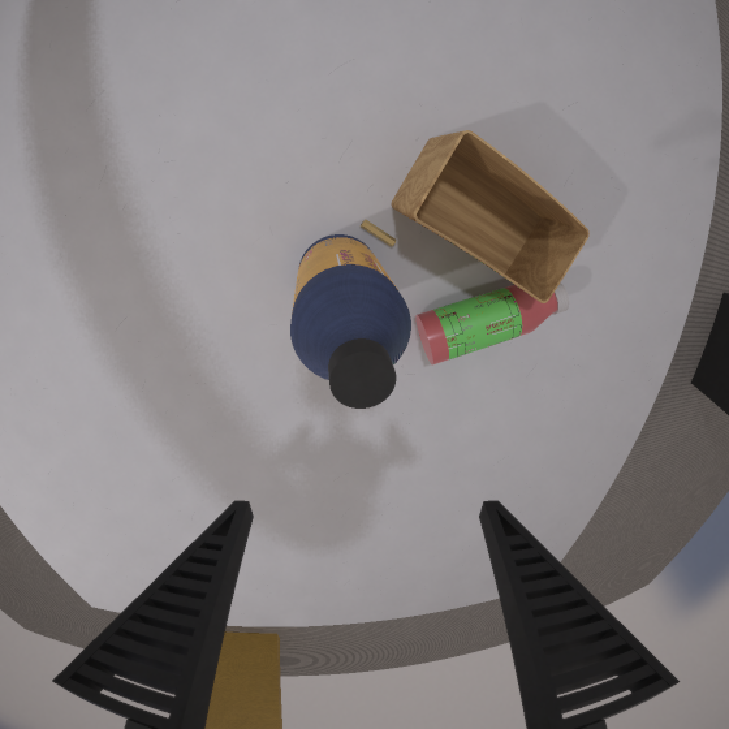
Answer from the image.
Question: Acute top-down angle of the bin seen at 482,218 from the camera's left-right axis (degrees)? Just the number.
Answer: 29

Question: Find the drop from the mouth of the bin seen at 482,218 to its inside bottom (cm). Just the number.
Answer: 7.4

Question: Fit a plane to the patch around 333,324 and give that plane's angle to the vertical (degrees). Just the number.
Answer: 32

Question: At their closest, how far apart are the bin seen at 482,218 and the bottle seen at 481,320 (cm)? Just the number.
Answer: 0.4

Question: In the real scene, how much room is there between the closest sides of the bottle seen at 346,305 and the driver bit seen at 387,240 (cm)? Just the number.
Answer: 1.0

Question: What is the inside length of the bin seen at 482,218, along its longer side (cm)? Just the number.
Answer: 12.8

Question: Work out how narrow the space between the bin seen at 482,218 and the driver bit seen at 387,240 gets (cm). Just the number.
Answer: 2.0

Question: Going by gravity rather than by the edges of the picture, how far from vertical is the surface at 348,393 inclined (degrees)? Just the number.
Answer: 90

